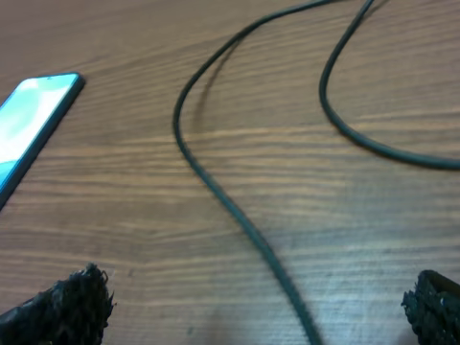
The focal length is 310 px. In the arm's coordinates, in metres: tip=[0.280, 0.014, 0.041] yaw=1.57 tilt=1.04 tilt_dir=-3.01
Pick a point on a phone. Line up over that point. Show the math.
Phone: at (1, 152)
Going straight down, the gripper lands at: (291, 315)
Offset right in the image ≈ -0.231 m
Offset up in the image ≈ 0.127 m
Image right, in the arm's axes = (cos(yaw), sin(yaw)) = (cos(1.57), sin(1.57)) = (0.001, 1.000)
Image up, in the arm's axes = (-sin(yaw), cos(yaw)) = (-1.000, 0.001)
Move = offset right × image right + offset up × image up = -0.231 × (0.001, 1.000) + 0.127 × (-1.000, 0.001) = (-0.127, -0.231) m
New position = tip + move = (0.280, 0.014) + (-0.127, -0.231) = (0.153, -0.217) m
Length of the move = √((-0.127)² + (-0.231)²) = 0.264 m
Lined up before moving (within 0.02 m)? 0.264 ≥ 0.02, so no
